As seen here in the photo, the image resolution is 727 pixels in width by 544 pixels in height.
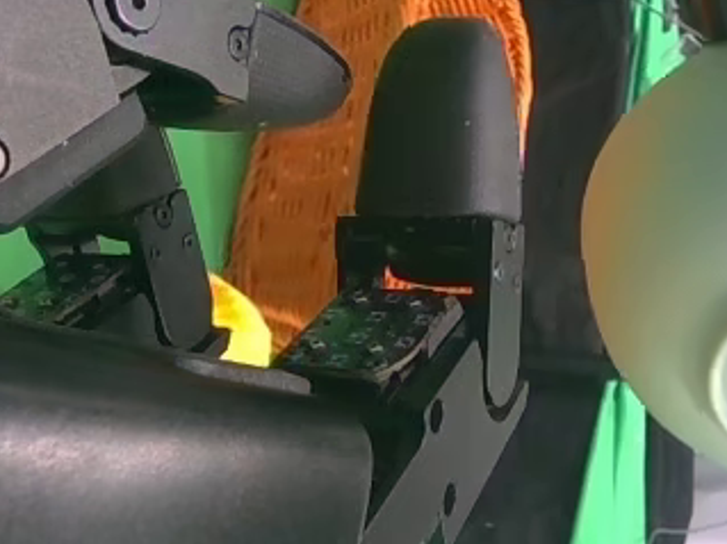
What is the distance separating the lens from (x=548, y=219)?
989mm

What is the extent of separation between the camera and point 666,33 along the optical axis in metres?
1.15

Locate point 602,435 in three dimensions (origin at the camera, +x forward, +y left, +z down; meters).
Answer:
(0.907, -0.243, 0.166)

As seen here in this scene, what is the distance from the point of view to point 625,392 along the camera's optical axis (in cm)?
93.9

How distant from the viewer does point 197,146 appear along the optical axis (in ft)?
1.23

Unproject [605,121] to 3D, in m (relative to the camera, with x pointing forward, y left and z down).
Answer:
(1.008, -0.278, -0.173)

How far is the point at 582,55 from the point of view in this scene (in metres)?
1.04

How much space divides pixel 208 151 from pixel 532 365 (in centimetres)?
60.6

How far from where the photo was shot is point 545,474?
89.3 cm

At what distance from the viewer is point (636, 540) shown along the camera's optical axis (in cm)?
100.6

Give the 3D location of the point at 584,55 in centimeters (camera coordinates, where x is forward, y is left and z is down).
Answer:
(104.0, -26.4, -25.8)

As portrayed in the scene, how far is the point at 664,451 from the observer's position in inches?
47.30

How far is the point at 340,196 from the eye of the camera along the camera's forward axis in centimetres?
37.5
